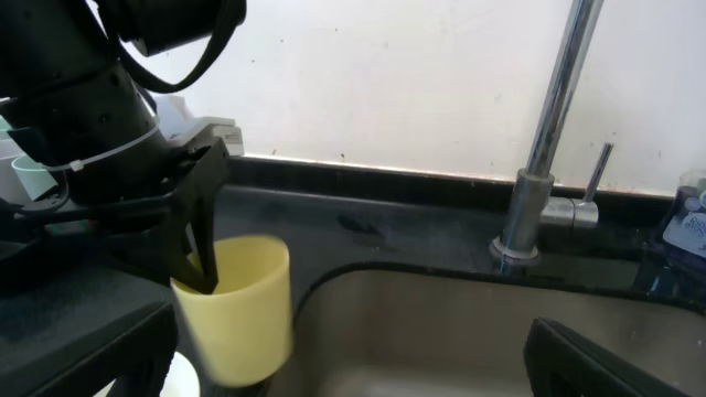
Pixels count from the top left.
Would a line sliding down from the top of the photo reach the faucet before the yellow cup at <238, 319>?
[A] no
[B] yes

B

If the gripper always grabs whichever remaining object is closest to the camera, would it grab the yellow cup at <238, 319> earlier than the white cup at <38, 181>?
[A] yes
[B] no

A

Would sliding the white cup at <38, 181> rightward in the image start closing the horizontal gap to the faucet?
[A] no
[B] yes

B

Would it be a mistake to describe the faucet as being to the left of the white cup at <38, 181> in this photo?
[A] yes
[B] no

A

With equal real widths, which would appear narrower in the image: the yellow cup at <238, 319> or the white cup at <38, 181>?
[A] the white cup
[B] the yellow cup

A

